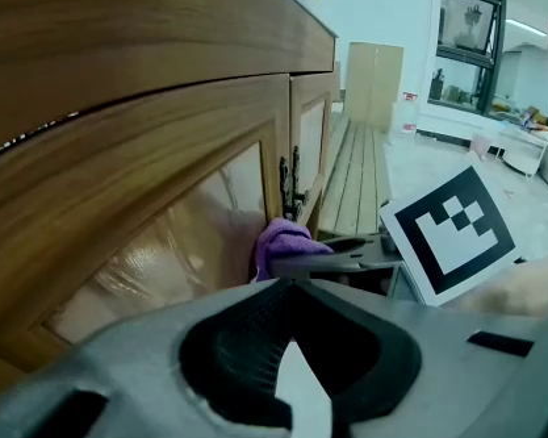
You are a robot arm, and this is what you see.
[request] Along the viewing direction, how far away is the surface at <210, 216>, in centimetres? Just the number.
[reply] 12.8
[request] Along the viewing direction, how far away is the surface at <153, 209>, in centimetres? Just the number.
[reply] 8.2
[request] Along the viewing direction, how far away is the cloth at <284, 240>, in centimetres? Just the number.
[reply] 18.6
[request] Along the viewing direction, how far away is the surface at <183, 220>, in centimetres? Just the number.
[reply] 10.6
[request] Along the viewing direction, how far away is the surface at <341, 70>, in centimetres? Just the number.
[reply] 174.9
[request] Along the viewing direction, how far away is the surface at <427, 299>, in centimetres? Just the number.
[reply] 8.7
